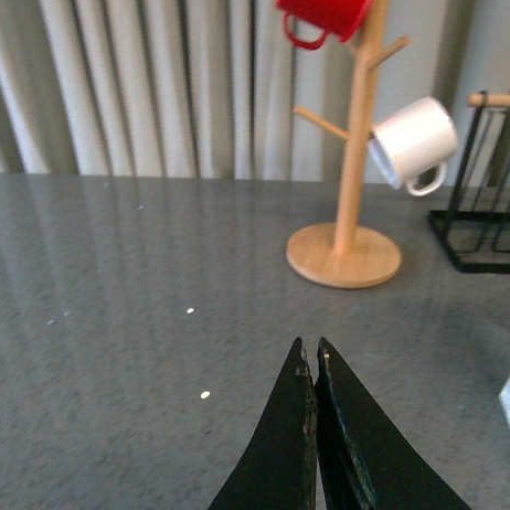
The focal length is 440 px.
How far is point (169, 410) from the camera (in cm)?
31.8
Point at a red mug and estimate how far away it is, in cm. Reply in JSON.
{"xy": [327, 8], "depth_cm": 34.8}
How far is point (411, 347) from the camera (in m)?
0.384
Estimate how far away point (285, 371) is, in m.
0.084
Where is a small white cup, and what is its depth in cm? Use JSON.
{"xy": [414, 144], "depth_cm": 41.4}
